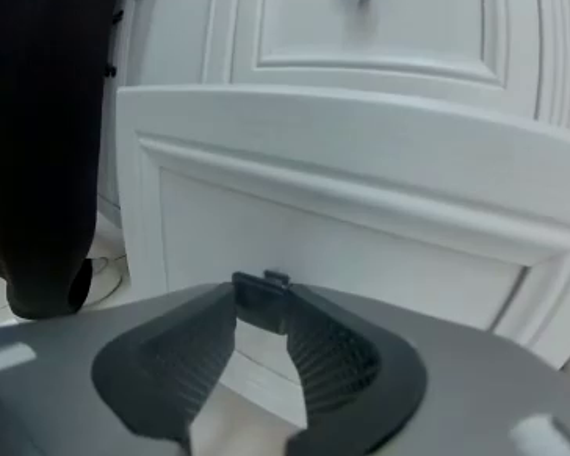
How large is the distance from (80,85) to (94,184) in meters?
0.173

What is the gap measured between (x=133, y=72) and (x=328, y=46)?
1.072 feet

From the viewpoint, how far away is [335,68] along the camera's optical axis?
0.177 m

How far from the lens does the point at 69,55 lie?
0.178m

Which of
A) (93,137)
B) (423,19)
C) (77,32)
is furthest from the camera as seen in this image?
(93,137)

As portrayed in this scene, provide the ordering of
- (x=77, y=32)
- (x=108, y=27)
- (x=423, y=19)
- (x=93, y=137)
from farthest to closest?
(x=93, y=137), (x=108, y=27), (x=77, y=32), (x=423, y=19)

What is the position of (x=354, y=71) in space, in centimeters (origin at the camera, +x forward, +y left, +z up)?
(16.9, -6.3, 13.0)

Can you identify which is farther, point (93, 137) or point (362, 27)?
point (93, 137)

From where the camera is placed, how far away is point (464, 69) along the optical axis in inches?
5.38

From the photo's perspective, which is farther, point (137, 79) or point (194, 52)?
point (137, 79)

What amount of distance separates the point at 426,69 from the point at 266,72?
149 mm

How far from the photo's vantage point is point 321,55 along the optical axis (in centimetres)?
17.7

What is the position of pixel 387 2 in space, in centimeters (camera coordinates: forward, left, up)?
(13.4, -9.4, 18.2)

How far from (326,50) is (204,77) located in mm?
152

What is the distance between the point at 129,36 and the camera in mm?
262

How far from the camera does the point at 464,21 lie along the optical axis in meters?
0.118

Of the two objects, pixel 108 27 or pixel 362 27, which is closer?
pixel 362 27

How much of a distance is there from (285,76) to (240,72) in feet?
0.187

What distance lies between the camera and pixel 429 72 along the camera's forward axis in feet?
0.486

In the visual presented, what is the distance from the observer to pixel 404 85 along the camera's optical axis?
0.523 ft

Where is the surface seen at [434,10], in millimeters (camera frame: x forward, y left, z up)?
(123, -129, 166)

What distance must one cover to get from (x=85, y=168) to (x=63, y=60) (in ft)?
0.559

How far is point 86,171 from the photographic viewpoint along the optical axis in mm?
301
